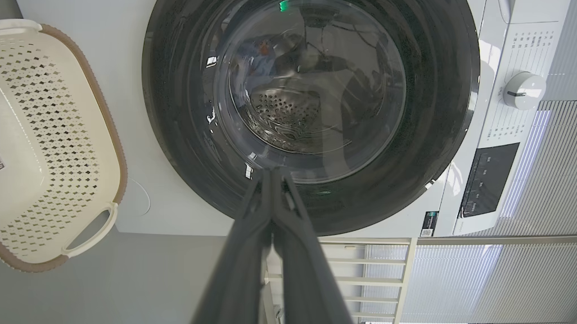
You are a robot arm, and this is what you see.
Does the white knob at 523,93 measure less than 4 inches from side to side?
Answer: yes
